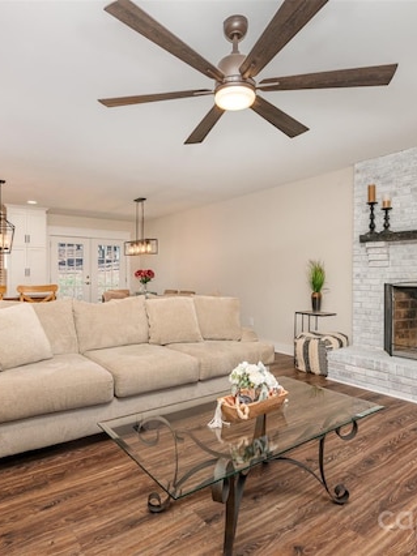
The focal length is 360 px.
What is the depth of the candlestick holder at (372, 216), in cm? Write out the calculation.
Endpoints: (372, 202), (372, 233)
Real span: about 36.4 cm
Span in the image = 233 - 202 = 31 px
Distance from the camera = focal length * real span / span in the image = 360 * 36.4 / 31 = 422.7 cm
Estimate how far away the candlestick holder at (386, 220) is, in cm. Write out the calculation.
Endpoints: (386, 206), (386, 231)
Real span: about 27.8 cm
Span in the image = 231 - 206 = 25 px
Distance from the camera = focal length * real span / span in the image = 360 * 27.8 / 25 = 400.3 cm
